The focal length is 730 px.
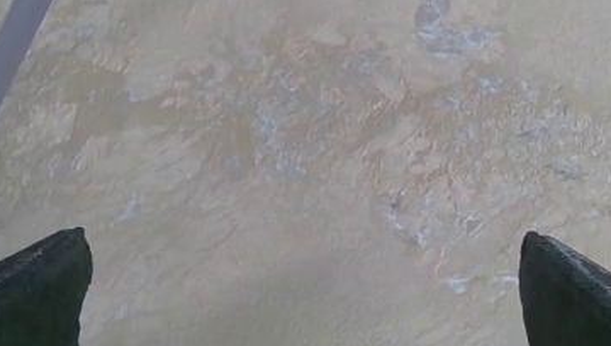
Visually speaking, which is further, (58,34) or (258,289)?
(58,34)

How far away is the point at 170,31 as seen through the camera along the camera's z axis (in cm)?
27.5

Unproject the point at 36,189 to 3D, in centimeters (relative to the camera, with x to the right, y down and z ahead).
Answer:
(-8.9, 0.5, 24.7)

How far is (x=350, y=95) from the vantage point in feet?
0.859

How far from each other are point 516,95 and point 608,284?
0.157m

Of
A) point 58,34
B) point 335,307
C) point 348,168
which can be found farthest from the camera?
point 58,34

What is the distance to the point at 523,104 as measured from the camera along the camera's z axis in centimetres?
26.0

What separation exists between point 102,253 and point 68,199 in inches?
0.91

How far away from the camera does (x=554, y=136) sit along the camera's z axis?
0.833ft

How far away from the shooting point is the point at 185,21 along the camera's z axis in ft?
0.910

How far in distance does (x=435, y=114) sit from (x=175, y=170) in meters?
0.093

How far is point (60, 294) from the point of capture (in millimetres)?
137

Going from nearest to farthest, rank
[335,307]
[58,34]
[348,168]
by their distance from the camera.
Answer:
[335,307], [348,168], [58,34]

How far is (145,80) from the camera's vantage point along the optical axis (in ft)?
0.870

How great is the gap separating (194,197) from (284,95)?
0.049 m

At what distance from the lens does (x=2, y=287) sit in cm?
11.5

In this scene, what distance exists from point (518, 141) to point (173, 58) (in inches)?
5.05

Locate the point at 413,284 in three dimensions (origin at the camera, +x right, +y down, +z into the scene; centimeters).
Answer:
(3.4, 3.5, 23.1)

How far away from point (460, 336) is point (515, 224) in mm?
43

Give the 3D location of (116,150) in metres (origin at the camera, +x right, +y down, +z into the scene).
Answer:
(-0.064, -0.008, 0.253)

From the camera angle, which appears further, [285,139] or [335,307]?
[285,139]

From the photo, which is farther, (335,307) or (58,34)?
(58,34)

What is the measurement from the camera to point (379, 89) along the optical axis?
0.263 meters
